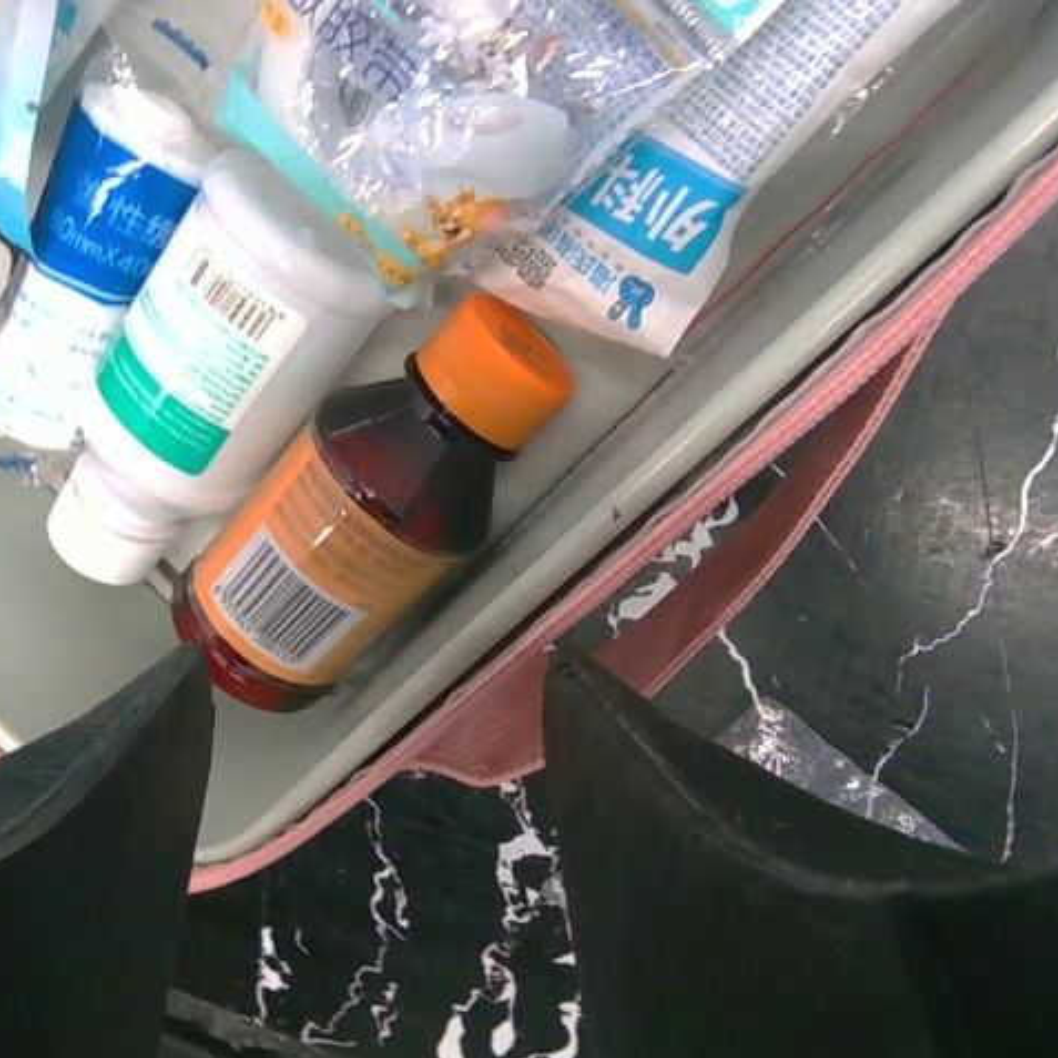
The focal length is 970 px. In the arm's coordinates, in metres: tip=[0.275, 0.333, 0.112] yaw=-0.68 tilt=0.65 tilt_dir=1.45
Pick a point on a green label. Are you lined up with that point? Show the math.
Green label: pixel (202, 367)
Where the gripper would land if it went straight down: (437, 556)
Gap right in the picture: about -0.046 m
Gap up in the picture: about 0.036 m
Picture right, in the arm's axes = (cos(yaw), sin(yaw)) = (cos(-0.68), sin(-0.68)) = (0.778, -0.629)
Picture up, in the arm's axes = (-sin(yaw), cos(yaw)) = (0.629, 0.778)
Move = gap right * picture right + gap up * picture up = -0.046 * (0.778, -0.629) + 0.036 * (0.629, 0.778) = (-0.013, 0.057) m
Goal = tip + move = (0.275, 0.333) + (-0.013, 0.057) = (0.262, 0.390) m
Distance to move = sqrt((-0.013)^2 + 0.057^2) = 0.058 m
Lined up (within 0.02 m)? 0.058 >= 0.02, so no
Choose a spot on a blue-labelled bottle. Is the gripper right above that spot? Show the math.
Blue-labelled bottle: pixel (67, 267)
Where the gripper would land if it went straight down: (437, 556)
Gap right in the picture: about -0.084 m
Gap up in the picture: about 0.054 m
Picture right, in the arm's axes = (cos(yaw), sin(yaw)) = (cos(-0.68), sin(-0.68)) = (0.778, -0.629)
Picture up, in the arm's axes = (-sin(yaw), cos(yaw)) = (0.629, 0.778)
Move = gap right * picture right + gap up * picture up = -0.084 * (0.778, -0.629) + 0.054 * (0.629, 0.778) = (-0.031, 0.095) m
Goal = tip + move = (0.275, 0.333) + (-0.031, 0.095) = (0.244, 0.428) m
Distance to move = sqrt((-0.031)^2 + 0.095^2) = 0.100 m
Lined up (within 0.02 m)? 0.100 >= 0.02, so no
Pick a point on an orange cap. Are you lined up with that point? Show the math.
Orange cap: pixel (497, 373)
Where the gripper would land if it went straight down: (437, 556)
Gap right in the picture: about 0.011 m
Gap up in the picture: about 0.036 m
Picture right, in the arm's axes = (cos(yaw), sin(yaw)) = (cos(-0.68), sin(-0.68)) = (0.778, -0.629)
Picture up, in the arm's axes = (-sin(yaw), cos(yaw)) = (0.629, 0.778)
Move = gap right * picture right + gap up * picture up = 0.011 * (0.778, -0.629) + 0.036 * (0.629, 0.778) = (0.031, 0.021) m
Goal = tip + move = (0.275, 0.333) + (0.031, 0.021) = (0.306, 0.354) m
Distance to move = sqrt(0.031^2 + 0.021^2) = 0.037 m
Lined up (within 0.02 m)? 0.037 >= 0.02, so no
